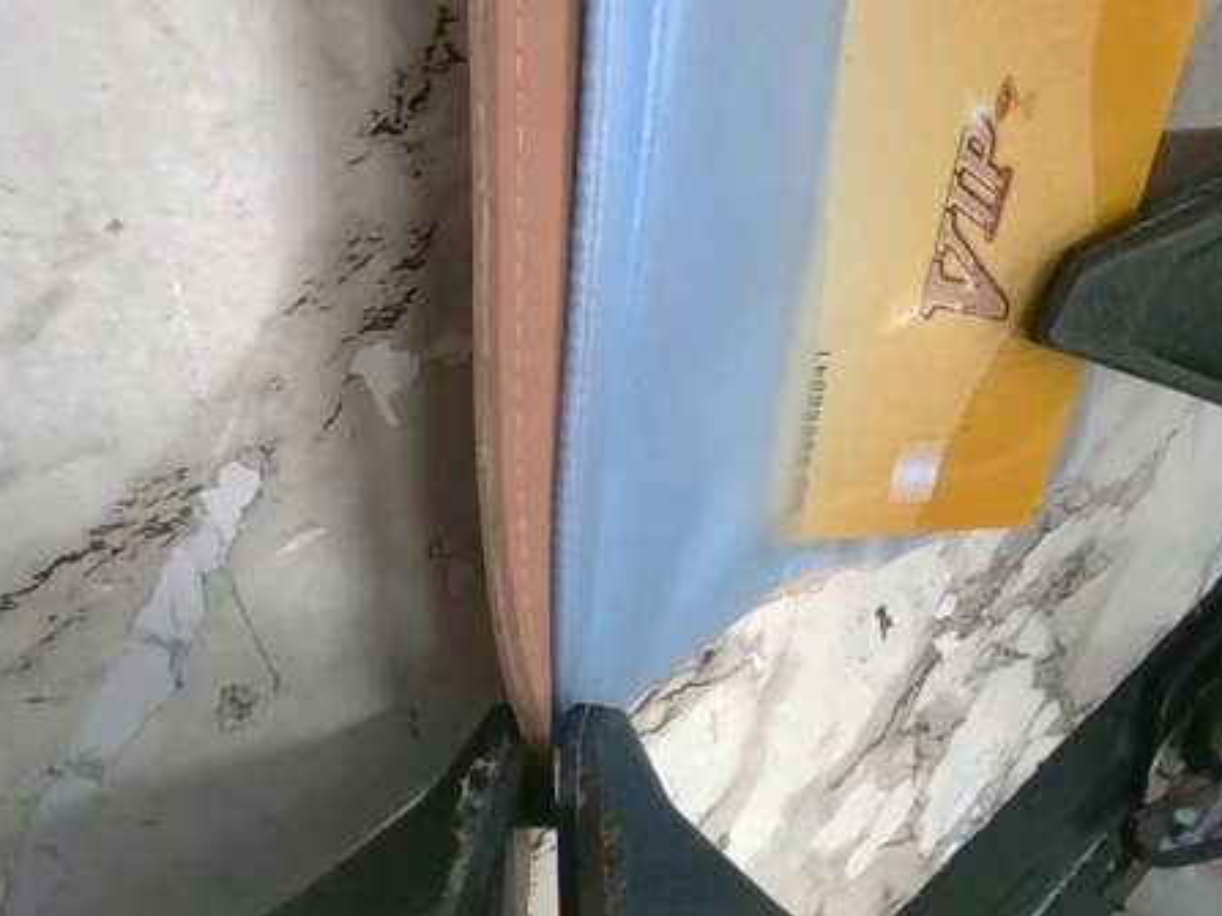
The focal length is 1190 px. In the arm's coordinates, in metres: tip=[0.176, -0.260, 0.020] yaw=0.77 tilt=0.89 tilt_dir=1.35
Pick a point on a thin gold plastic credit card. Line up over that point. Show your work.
Thin gold plastic credit card: pixel (1018, 28)
Where the gripper would land: (505, 704)
Error right in the picture ≈ 0.070 m
Error up in the picture ≈ 0.081 m
Picture right, in the arm's axes = (cos(yaw), sin(yaw)) = (cos(0.77), sin(0.77)) = (0.718, 0.696)
Picture up, in the arm's axes = (-sin(yaw), cos(yaw)) = (-0.696, 0.718)
Move = error right * picture right + error up * picture up = 0.070 * (0.718, 0.696) + 0.081 * (-0.696, 0.718) = (-0.006, 0.107) m
Goal = tip + move = (0.176, -0.260) + (-0.006, 0.107) = (0.170, -0.153) m
Distance to move = sqrt((-0.006)^2 + 0.107^2) = 0.107 m
Lined up before moving (within 0.02 m)? 0.107 >= 0.02, so no
